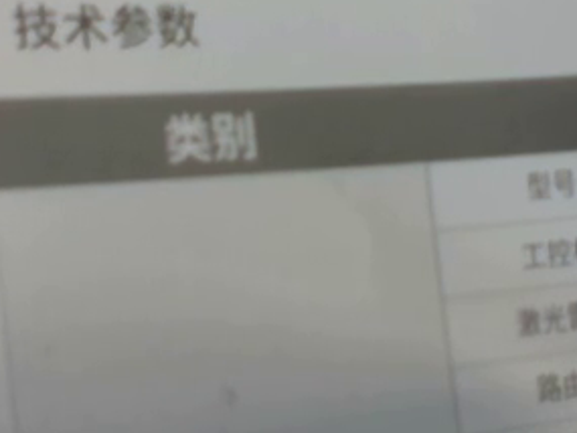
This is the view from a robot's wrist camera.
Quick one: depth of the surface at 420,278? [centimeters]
About 13.2 cm
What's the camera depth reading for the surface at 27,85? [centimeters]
About 12.1 cm
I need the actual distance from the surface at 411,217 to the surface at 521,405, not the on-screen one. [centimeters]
About 2.4 cm
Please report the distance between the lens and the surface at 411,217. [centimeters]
About 13.2 cm
